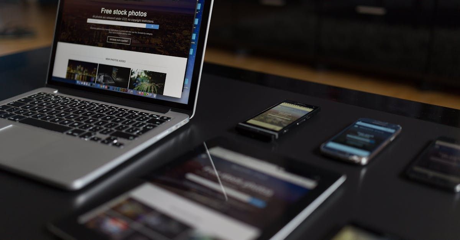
Length of the black smartphone at (276, 120) (longest side)? 5.2 inches
Give me the range from the camera to the black smartphone at (276, 120). 41.6 inches
Guess how far the laptop hinge is from the lens. 45.5 inches
If I drew a straight line from the laptop hinge at (110, 100) to the black smartphone at (276, 120), how long would it be? 12.0 inches
Please tell me the depth of the laptop key at (45, 125) as seen from the camera. 41.2 inches
